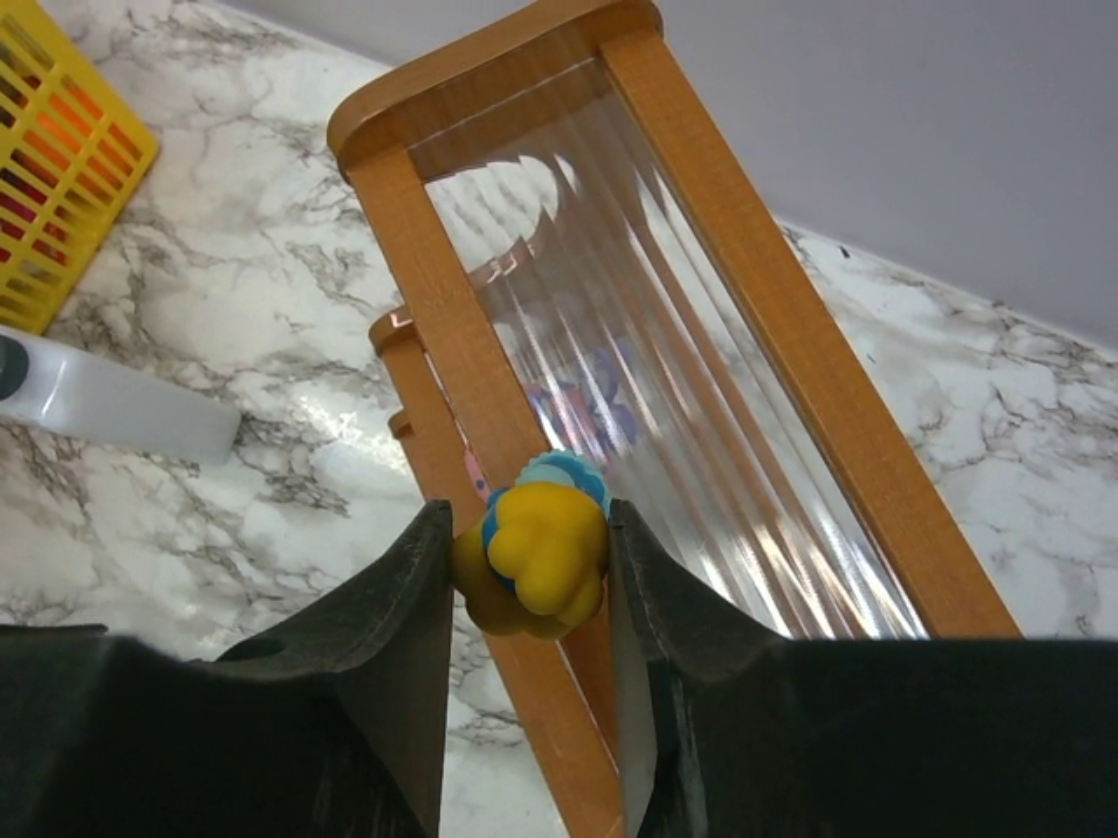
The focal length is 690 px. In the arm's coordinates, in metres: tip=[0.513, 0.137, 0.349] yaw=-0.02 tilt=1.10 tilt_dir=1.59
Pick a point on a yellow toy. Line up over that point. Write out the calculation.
Yellow toy: at (545, 557)
Where the gripper would land: (535, 513)
Offset right in the image ≈ 0.005 m
Offset up in the image ≈ -0.011 m
Image right, in the arm's axes = (cos(yaw), sin(yaw)) = (cos(-0.02), sin(-0.02)) = (1.000, -0.020)
Image up, in the arm's axes = (-sin(yaw), cos(yaw)) = (0.020, 1.000)
Move = offset right × image right + offset up × image up = 0.005 × (1.000, -0.020) + (-0.011) × (0.020, 1.000) = (0.005, -0.011) m
New position = tip + move = (0.513, 0.137) + (0.005, -0.011) = (0.518, 0.126) m
Distance to move = √(0.005² + (-0.011)²) = 0.012 m
Lined up already (within 0.02 m)? 0.012 < 0.02, so yes
